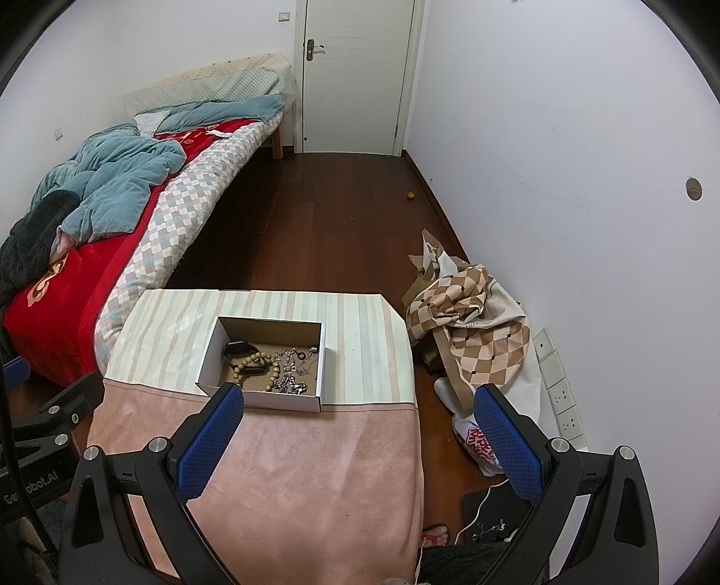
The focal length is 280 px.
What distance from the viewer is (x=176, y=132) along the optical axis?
129.6cm

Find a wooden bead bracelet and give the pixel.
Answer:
(257, 362)

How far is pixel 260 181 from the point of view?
5.672 feet

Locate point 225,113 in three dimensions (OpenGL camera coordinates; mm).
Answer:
(-845, 1227, -1299)

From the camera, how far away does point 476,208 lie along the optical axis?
1106mm

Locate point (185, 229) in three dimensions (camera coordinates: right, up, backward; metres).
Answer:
(-0.497, 0.219, -0.666)

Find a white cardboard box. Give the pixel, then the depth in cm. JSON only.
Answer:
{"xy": [263, 398], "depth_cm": 35.4}

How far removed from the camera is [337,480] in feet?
1.09

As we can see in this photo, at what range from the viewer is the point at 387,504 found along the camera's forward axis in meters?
0.31

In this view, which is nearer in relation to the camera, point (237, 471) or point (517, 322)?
point (237, 471)

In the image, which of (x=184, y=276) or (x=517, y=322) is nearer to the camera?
(x=517, y=322)

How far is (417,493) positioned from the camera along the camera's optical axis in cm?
33.8

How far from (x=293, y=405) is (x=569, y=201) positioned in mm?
825

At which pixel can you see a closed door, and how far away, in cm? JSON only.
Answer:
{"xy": [356, 77], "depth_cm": 159.8}

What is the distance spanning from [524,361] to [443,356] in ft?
0.90

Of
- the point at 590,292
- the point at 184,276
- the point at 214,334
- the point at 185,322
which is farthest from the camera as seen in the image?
the point at 184,276

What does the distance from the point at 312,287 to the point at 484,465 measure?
92.5 centimetres

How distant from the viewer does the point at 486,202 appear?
40.22 inches

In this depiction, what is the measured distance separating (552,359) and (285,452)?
744 millimetres

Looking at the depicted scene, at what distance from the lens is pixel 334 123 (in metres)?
1.92

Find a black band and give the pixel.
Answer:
[239,349]
